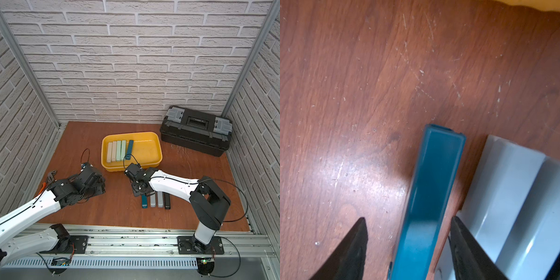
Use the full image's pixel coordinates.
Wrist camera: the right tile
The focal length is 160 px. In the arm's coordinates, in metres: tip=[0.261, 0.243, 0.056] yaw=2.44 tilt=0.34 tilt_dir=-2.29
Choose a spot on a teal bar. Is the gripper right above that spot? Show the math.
Teal bar: pixel (426, 194)
Where the gripper would land: (412, 211)
Gap right in the image ≈ 0.010 m
Gap up in the image ≈ 0.012 m
Image right, in the arm's axes = (cos(yaw), sin(yaw)) = (cos(2.44), sin(2.44)) = (-0.764, 0.645)
Image up, in the arm's axes = (-sin(yaw), cos(yaw)) = (-0.645, -0.764)
Move = gap right · image right + gap up · image up = 0.010 · (-0.764, 0.645) + 0.012 · (-0.645, -0.764) = (-0.015, -0.003) m
Target = tip + move = (0.261, 0.243) + (-0.015, -0.003) = (0.246, 0.240) m
Length of the move = √((-0.015)² + (-0.003)²) = 0.015 m
Lined up (within 0.02 m)? 0.015 < 0.02, so yes
